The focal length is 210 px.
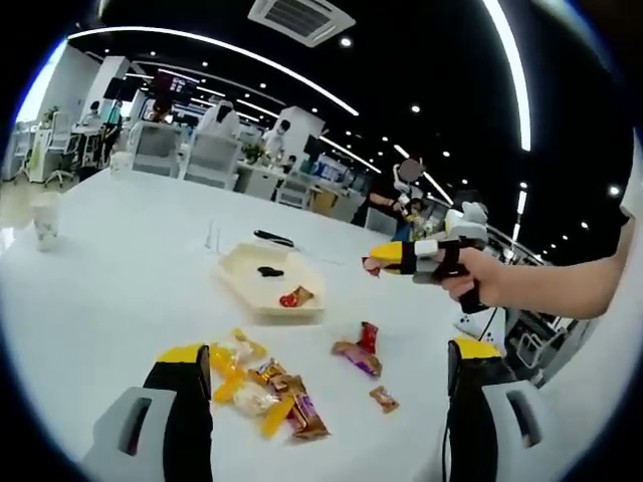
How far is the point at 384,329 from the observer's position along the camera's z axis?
40.1cm

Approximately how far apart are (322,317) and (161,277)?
0.916 ft

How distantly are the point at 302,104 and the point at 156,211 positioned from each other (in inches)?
222.64

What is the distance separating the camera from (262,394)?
16.6cm

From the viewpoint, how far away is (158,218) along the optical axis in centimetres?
39.3

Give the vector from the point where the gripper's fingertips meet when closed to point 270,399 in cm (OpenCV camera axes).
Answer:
(-5.1, 10.0, 4.0)

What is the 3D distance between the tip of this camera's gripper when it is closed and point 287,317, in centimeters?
21.6

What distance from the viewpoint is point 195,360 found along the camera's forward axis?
0.242 feet

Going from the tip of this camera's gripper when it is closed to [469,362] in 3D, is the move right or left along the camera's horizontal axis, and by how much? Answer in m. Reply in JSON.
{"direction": "right", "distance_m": 0.065}

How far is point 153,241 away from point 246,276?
0.21 metres

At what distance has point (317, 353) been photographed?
27.5cm

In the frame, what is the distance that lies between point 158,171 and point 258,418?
1930 millimetres

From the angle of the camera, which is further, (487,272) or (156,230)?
(156,230)

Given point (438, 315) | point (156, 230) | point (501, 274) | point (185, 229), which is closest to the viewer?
point (501, 274)

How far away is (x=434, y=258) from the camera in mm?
262

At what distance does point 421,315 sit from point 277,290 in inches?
15.98

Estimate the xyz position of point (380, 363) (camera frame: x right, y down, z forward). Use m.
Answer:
(0.089, 0.189, 0.300)

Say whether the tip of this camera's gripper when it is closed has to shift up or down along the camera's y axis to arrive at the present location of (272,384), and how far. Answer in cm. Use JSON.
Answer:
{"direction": "down", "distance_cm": 9.8}

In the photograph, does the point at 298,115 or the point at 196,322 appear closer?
the point at 196,322

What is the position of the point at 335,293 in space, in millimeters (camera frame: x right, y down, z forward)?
(21, 105, 463)

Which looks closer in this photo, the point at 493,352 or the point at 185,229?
the point at 493,352

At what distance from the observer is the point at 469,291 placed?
237 mm

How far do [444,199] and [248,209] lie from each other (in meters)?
5.56

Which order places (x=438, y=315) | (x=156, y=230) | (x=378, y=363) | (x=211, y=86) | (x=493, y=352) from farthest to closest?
(x=211, y=86), (x=438, y=315), (x=156, y=230), (x=378, y=363), (x=493, y=352)

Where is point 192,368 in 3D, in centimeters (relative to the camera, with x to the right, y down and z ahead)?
(-5.7, 5.3, 6.7)

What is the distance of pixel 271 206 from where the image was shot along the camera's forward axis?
97.1 cm

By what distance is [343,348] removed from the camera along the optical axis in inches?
11.33
